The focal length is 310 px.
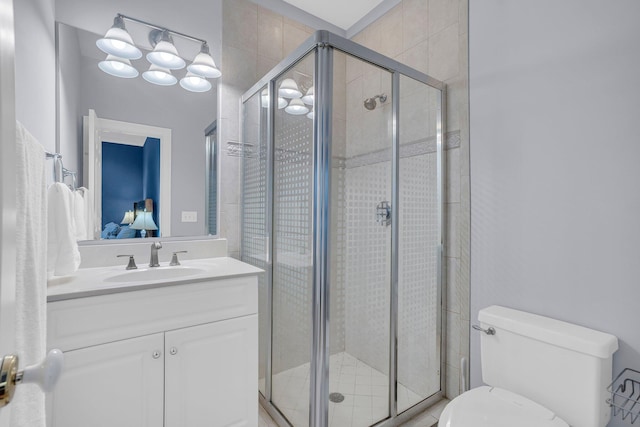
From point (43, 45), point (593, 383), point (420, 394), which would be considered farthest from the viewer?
point (420, 394)

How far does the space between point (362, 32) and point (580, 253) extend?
215 cm

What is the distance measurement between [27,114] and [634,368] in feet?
7.97

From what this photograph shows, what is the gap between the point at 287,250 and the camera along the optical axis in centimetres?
170

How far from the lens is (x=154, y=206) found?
1791 mm

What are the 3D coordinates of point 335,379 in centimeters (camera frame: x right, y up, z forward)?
(8, -87, 163)

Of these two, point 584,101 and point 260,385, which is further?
point 260,385

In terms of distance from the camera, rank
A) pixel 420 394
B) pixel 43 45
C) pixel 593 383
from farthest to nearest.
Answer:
pixel 420 394
pixel 43 45
pixel 593 383

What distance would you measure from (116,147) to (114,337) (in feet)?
3.34

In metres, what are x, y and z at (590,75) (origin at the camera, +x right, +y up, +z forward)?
(1.10, 0.56, 1.27)

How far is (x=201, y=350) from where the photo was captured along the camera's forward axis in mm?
1371

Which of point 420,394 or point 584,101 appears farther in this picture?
point 420,394

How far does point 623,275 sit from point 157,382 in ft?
6.18

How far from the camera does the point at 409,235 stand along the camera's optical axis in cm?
179

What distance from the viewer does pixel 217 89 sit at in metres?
1.97

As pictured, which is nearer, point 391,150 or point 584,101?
point 584,101

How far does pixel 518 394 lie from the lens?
131 centimetres

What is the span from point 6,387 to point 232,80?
6.55 ft

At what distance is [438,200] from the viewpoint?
6.16ft

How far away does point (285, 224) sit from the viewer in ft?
5.57

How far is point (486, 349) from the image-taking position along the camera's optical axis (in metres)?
1.43

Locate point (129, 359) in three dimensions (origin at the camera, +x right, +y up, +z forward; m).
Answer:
(-0.75, -0.57, 1.22)

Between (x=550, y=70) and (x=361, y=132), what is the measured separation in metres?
0.89
